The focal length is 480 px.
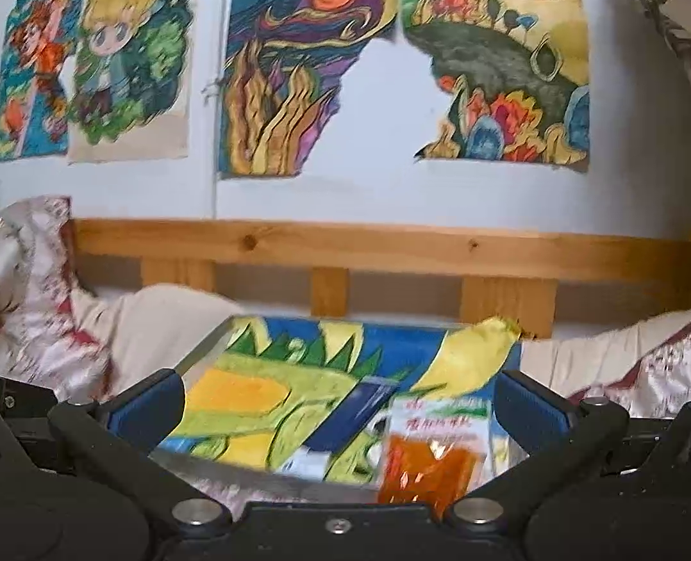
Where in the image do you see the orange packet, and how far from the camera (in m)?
(427,469), 0.300 m

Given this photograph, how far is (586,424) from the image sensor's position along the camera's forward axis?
79mm

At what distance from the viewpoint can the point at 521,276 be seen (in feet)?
1.79

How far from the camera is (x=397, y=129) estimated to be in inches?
24.22

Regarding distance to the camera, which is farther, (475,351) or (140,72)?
(140,72)

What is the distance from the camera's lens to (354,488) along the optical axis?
33.1 centimetres

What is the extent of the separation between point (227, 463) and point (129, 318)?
291mm

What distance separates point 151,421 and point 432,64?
602 millimetres

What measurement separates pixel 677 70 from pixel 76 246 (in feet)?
3.10

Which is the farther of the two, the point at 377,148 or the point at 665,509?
the point at 377,148

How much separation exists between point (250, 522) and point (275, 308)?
0.58m

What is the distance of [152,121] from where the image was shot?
68.3 cm

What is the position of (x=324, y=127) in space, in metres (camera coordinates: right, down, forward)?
(-0.029, -0.209, 0.634)

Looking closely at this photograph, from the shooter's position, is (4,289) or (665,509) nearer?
(665,509)

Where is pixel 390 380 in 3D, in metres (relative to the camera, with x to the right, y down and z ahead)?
(0.047, 0.107, 0.502)

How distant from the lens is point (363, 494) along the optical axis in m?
0.33

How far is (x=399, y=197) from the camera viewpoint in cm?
63.1

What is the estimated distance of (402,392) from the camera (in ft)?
1.59
